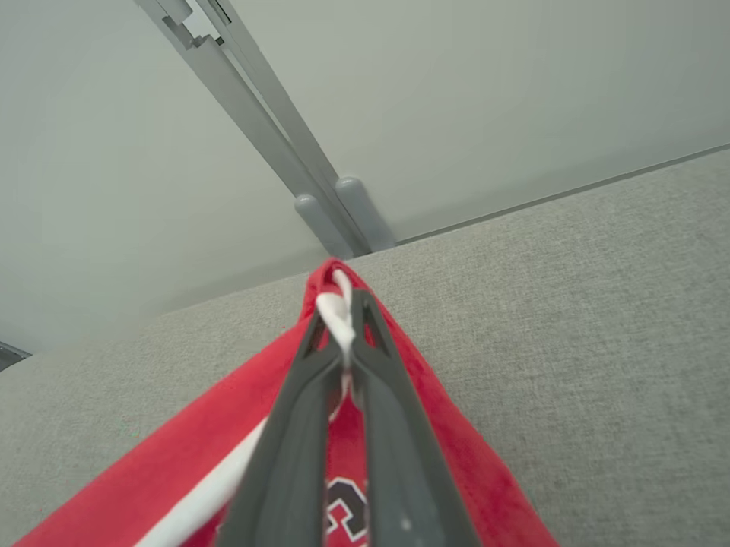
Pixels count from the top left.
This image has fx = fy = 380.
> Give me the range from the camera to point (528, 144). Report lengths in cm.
48.6 centimeters
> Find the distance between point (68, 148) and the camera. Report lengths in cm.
47.0 centimeters
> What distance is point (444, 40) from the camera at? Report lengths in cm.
38.8 centimeters
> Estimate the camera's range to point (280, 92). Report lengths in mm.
426 millimeters
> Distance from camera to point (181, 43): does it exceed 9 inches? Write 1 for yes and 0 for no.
1
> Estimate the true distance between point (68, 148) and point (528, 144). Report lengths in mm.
609 millimeters
